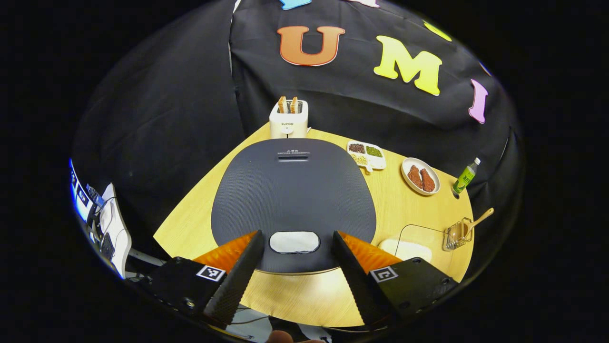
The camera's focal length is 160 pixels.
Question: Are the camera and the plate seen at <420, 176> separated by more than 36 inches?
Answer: nope

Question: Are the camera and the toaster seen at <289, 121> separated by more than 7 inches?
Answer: yep

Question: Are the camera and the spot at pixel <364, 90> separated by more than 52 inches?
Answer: nope

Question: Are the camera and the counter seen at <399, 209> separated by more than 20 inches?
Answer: nope

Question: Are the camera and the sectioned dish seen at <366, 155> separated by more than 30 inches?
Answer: nope

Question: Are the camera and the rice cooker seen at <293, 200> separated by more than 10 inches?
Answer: nope

